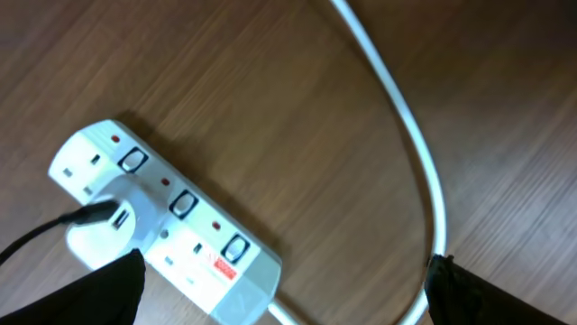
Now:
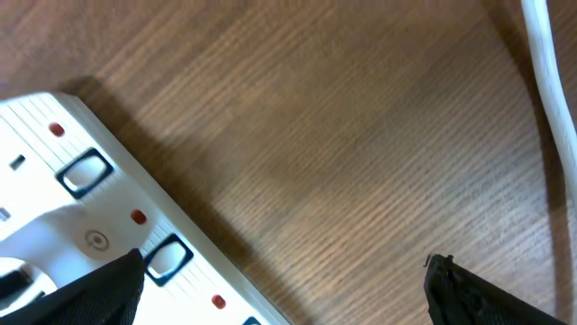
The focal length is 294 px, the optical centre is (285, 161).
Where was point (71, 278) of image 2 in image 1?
[140, 202]
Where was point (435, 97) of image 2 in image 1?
[327, 93]
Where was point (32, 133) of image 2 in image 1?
[102, 142]
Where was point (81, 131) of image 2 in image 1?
[129, 138]
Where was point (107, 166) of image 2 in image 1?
[145, 155]
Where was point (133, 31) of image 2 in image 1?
[151, 81]
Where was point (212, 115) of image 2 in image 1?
[201, 122]
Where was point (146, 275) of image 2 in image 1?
[172, 213]
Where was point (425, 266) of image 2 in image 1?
[339, 194]
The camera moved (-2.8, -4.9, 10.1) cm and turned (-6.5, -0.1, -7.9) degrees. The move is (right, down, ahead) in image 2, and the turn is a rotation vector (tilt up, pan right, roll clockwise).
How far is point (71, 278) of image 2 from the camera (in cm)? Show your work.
Same point in image 1: (140, 202)
Lens distortion: small
Corrected for the turn = (140, 202) rotated by (6.5, 0.1, 7.9) degrees = (139, 148)
Disparity in y = 148 - 278 = -130 px
Pixels from centre = 148 - 161 = -13 px
Depth = (focal length × move down - pixels from centre × move ahead) / disparity = (294 × (-4.9) - (-13) × 10.1) / (-130) = (-1440.6 - (-131.3)) / (-130) = -1309.3 / (-130) = 10.1 cm
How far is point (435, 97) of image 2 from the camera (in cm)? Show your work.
Same point in image 1: (327, 93)
Lens distortion: small
Corrected for the turn = (327, 93) rotated by (6.5, 0.1, 7.9) degrees = (340, 64)
Disparity in x = 340 - 435 = -95 px
Pixels from centre = 340 - 285 = 55 px
Depth = (focal length × move right - pixels from centre × move ahead) / disparity = (294 × (-2.8) - 55 × 10.1) / (-95) = (-823.2 - 555.5) / (-95) = -1378.7 / (-95) = 14.5 cm
